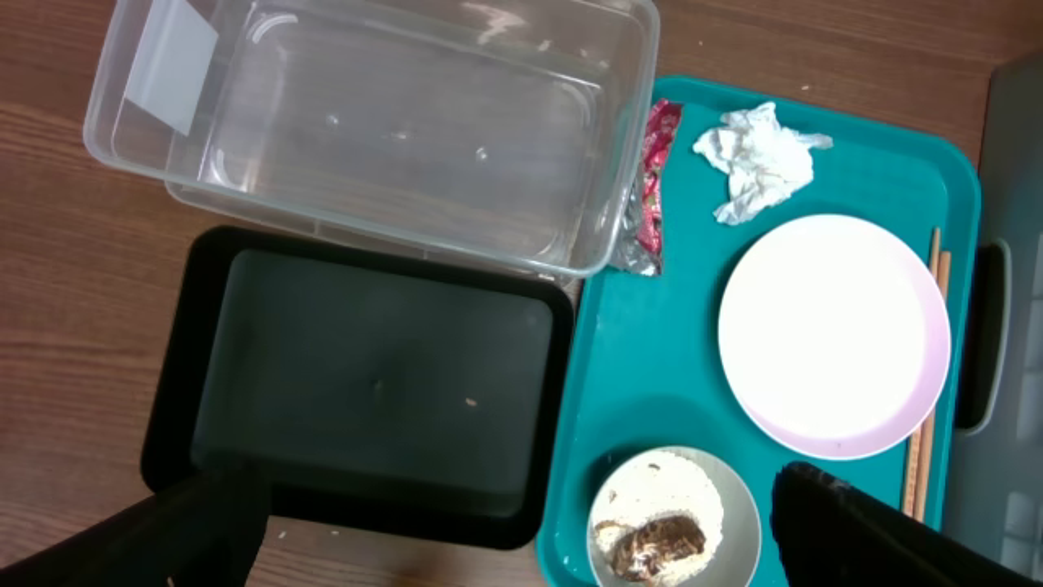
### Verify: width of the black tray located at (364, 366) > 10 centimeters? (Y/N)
Y

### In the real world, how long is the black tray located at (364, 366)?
Approximately 27.7 centimeters

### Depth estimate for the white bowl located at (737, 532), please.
Approximately 37.9 centimeters

